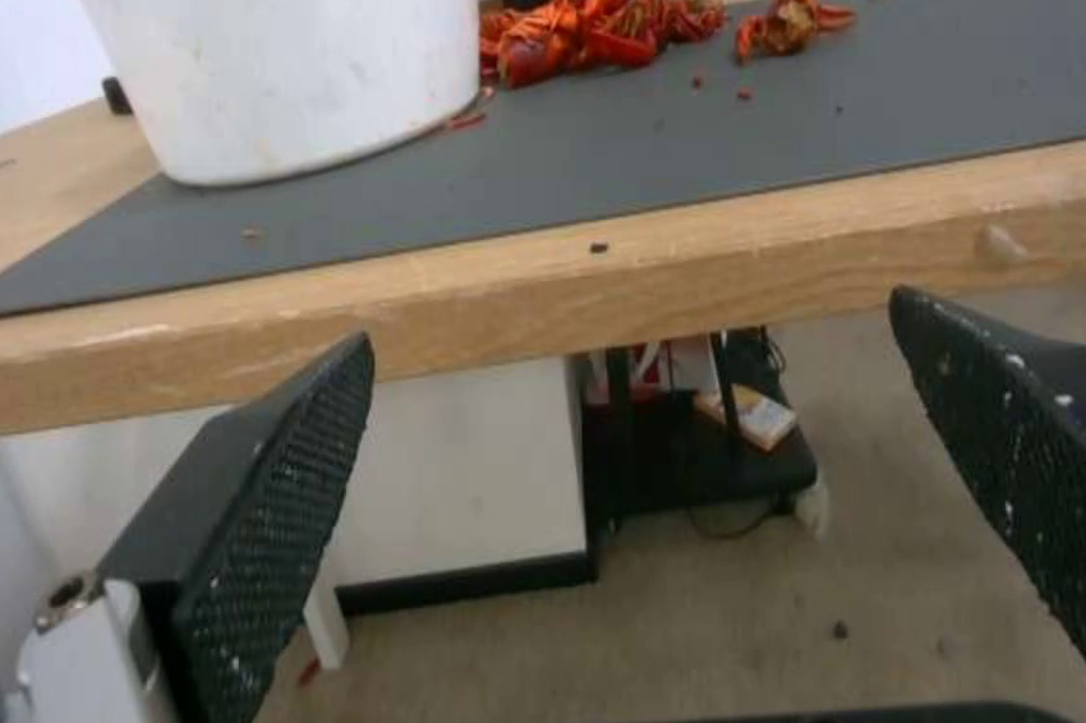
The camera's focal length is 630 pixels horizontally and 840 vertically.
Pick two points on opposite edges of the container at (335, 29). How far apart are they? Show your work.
Physical size ≈ 18.2 cm
Edge pixels: (117, 71), (477, 3)
Apparent size = √((477 − 117)² + (71 − 3)²) = 366 px
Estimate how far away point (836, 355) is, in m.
1.522
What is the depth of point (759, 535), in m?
1.139
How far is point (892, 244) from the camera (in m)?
0.183
